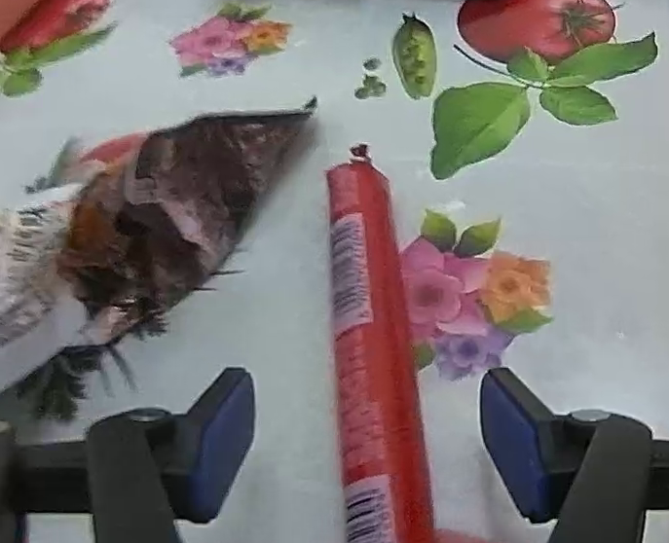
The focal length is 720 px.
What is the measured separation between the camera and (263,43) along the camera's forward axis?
1.020ft

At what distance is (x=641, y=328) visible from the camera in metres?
0.20

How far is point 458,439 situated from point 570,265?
0.07 meters

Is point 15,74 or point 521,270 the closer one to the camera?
point 521,270

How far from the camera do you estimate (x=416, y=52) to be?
28.7 cm

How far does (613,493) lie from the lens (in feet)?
0.24

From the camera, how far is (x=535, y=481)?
0.10 metres

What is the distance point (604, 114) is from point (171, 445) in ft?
0.68

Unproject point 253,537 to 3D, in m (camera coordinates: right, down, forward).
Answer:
(-0.022, 0.071, 0.182)

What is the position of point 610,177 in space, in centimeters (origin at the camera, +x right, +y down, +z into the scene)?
(9.3, -3.1, 22.9)

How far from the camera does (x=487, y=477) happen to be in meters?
0.18

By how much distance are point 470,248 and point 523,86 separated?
0.264 ft

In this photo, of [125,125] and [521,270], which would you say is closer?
[521,270]

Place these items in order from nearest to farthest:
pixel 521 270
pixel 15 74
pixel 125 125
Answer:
pixel 521 270
pixel 125 125
pixel 15 74

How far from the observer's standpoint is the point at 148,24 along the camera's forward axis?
339 millimetres

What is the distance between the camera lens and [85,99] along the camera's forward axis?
1.012 feet

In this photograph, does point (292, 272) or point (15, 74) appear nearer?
point (292, 272)

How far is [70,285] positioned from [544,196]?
0.506ft

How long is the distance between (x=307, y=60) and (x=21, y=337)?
165 millimetres

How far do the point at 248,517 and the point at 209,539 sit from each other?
12 millimetres

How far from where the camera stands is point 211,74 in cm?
30.1

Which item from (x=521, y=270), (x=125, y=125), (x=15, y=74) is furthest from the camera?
(x=15, y=74)

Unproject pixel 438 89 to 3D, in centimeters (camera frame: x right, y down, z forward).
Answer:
(4.0, -7.0, 27.1)
